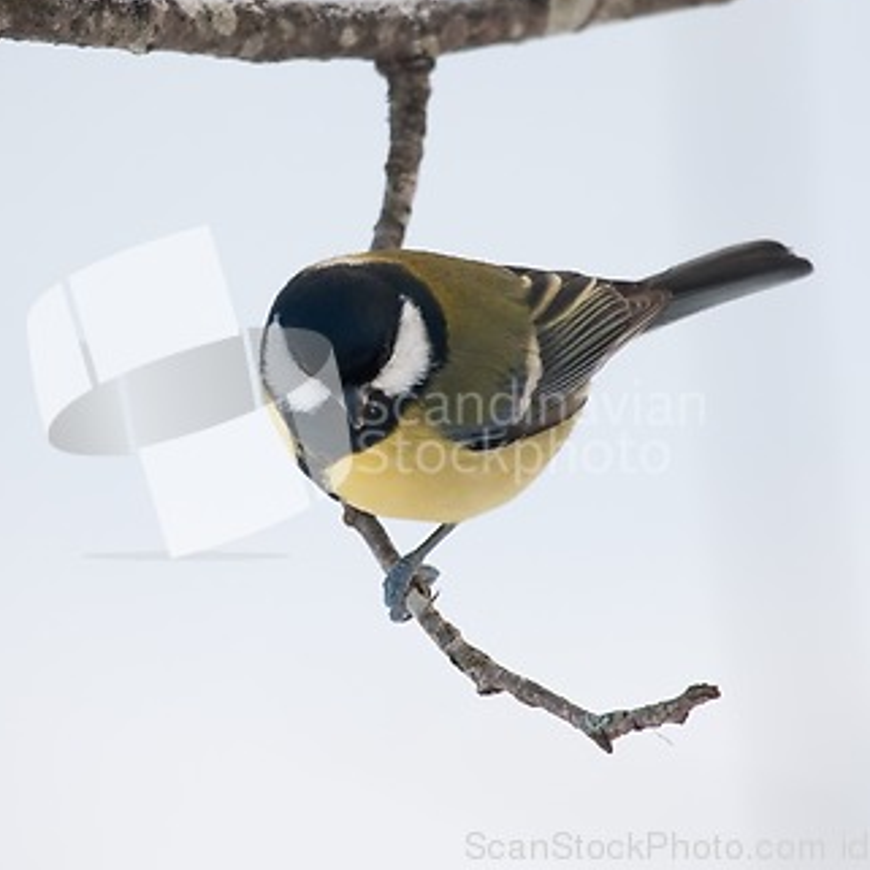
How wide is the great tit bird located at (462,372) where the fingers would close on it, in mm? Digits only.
58
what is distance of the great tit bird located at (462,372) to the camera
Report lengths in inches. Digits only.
22.7
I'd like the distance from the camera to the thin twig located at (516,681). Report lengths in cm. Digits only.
50.2
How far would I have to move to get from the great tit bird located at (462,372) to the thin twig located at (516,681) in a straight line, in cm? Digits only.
9.8
